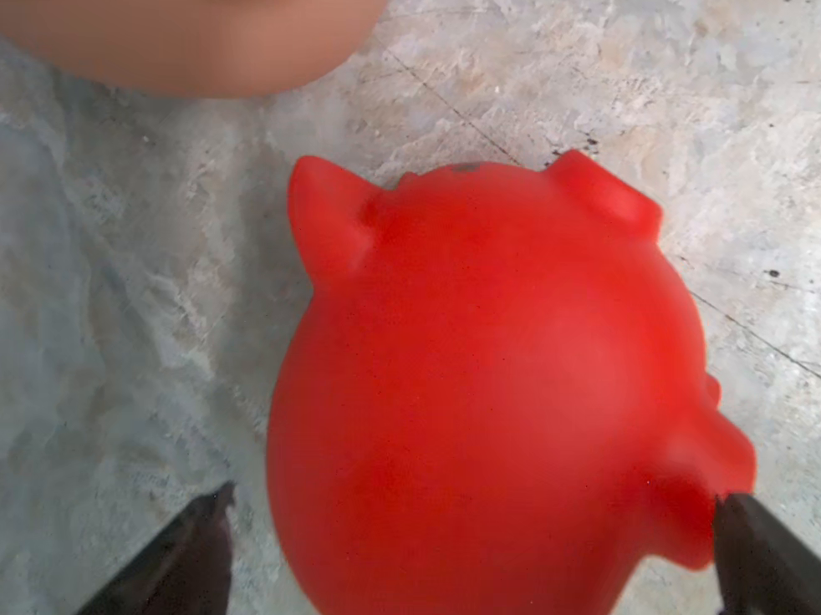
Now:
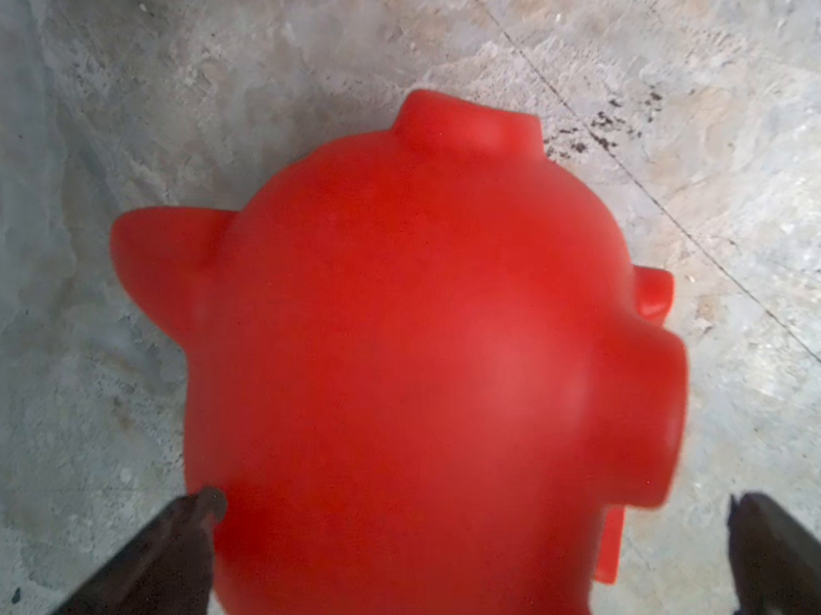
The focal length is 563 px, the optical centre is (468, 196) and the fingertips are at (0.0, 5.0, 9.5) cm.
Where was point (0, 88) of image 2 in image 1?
[29, 227]
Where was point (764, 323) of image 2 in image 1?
[726, 327]
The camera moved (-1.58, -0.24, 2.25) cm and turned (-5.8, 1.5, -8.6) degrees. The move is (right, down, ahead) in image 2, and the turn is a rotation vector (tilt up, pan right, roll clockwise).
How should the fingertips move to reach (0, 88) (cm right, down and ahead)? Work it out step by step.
In image 1: (29, 227)
Lens distortion: small, but non-square pixels can throw off triangulation
Depth by eye: about 19.6 cm
Right of the camera: about -16.3 cm
Down from the camera: about -3.5 cm
Offset = (right, down, depth) - fingertips = (-16.3, -3.5, 19.6) - (0.0, 5.0, 9.5) = (-16.3, -8.5, 10.1) cm
Between the fingers? no
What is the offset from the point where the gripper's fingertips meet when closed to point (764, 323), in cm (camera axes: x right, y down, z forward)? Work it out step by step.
In image 1: (726, 327)
Lens distortion: small
Corrected for the turn = (726, 327) rotated by (5.8, -1.5, 8.6) degrees = (686, 302)
Parallax in x = 686 - 764 = -78 px
Pixels from centre = 686 - 468 = 218 px
Depth = (focal length * move right - pixels from centre * move ahead) / parallax = (563 * (-1.58) - 218 * 2.25) / (-78) = (-889.54 - 490.5) / (-78) = -1380.04 / (-78) = 17.7 cm
Right of the camera: about 9.3 cm
Down from the camera: about 3.8 cm
Offset = (right, down, depth) - fingertips = (9.3, 3.8, 17.7) - (0.0, 5.0, 9.5) = (9.3, -1.2, 8.2) cm
Between the fingers? no
